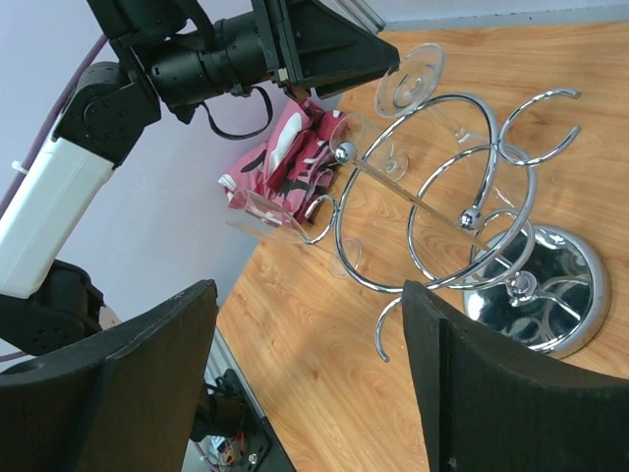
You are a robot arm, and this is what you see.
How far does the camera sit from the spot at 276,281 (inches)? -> The camera is 31.7 in from the spot at 276,281.
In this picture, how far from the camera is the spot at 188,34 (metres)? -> I'd estimate 0.351 m.
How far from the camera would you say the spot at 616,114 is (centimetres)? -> 44.1 cm from the camera.
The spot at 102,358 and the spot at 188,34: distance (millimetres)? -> I'd say 338 mm.
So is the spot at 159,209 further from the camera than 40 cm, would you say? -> Yes
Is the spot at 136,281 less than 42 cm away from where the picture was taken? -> No
